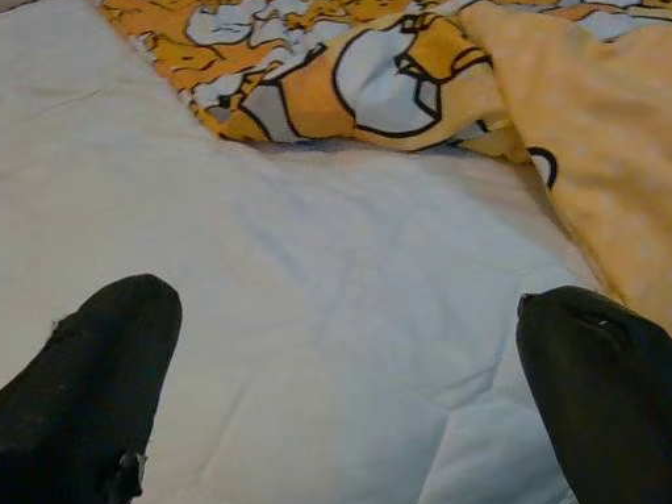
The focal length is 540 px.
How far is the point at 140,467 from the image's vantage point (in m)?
0.078

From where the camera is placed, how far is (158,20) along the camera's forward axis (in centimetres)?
83.5

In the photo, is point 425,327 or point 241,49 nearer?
point 425,327

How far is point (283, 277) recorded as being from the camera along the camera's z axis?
0.397 meters

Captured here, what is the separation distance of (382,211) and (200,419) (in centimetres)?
22.0

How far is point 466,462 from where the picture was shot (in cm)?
32.7

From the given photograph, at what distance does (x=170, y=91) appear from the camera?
2.125ft

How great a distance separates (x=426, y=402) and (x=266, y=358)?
105mm

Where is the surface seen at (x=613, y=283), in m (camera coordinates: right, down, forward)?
(0.186, 0.022, 0.370)

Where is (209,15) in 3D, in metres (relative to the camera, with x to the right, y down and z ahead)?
(-0.196, -0.366, 0.829)

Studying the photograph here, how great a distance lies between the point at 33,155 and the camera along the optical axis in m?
0.566

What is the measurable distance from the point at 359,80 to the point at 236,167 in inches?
5.55

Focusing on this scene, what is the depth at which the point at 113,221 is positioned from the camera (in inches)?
18.27

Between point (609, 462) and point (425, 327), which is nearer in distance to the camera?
point (609, 462)

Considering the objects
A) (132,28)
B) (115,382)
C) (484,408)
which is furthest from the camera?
(132,28)

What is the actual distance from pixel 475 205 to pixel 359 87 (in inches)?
6.16

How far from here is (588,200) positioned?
39.3 cm

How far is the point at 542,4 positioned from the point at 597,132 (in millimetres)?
439

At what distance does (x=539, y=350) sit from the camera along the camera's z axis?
0.095 meters

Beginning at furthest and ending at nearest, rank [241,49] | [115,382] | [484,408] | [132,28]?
[132,28] → [241,49] → [484,408] → [115,382]

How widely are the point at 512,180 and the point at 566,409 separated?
0.403 metres

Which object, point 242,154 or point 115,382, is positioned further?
point 242,154

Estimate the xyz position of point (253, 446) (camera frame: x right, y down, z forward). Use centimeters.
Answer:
(-4.8, 11.4, 30.7)
